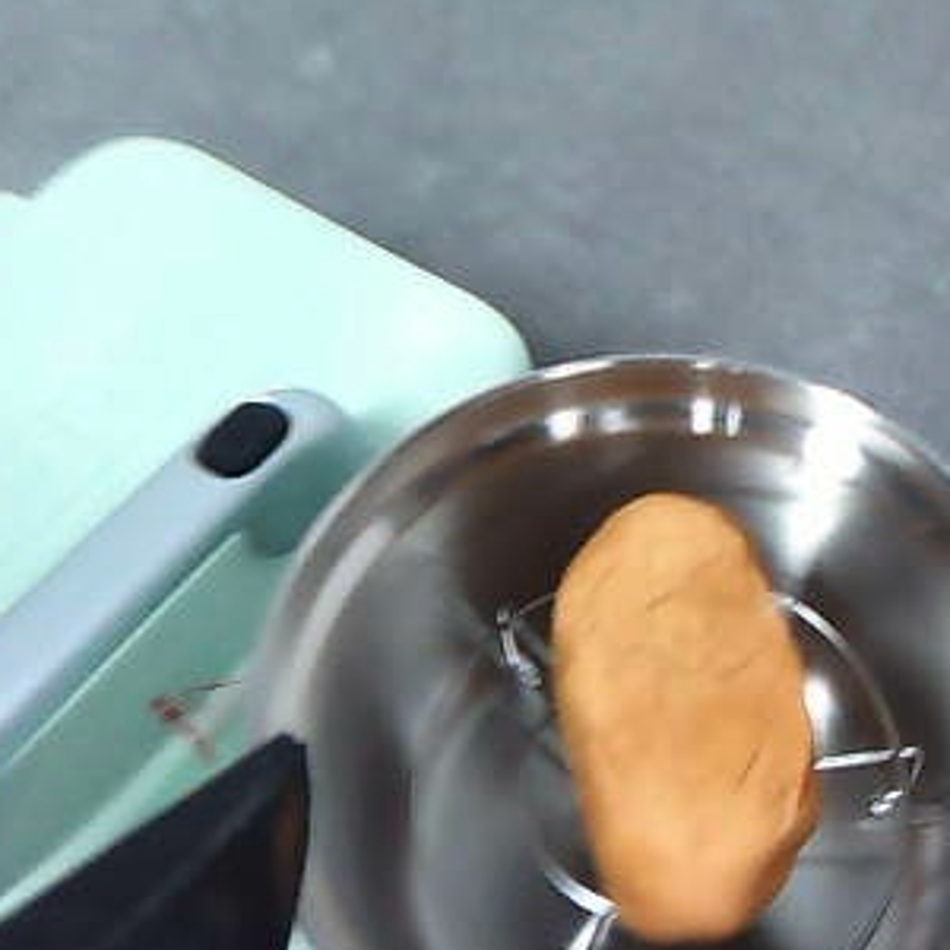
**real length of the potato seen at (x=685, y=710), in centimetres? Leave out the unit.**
9

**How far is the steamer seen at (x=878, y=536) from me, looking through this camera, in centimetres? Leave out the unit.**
30

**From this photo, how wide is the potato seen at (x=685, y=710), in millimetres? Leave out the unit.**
47

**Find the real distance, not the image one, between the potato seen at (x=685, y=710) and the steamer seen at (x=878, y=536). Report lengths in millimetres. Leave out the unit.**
57

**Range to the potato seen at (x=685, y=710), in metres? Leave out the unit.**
0.27

